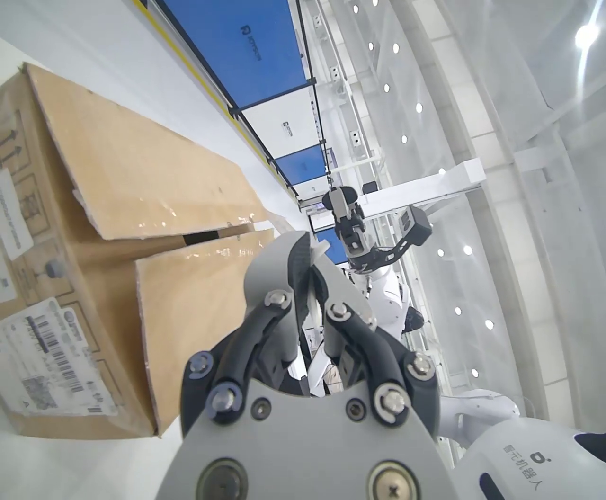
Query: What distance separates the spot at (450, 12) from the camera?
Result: 427.7 cm.
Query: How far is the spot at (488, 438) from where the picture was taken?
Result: 34.2 cm.
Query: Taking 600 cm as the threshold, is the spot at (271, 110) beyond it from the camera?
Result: No.
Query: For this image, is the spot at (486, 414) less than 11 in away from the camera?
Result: No.
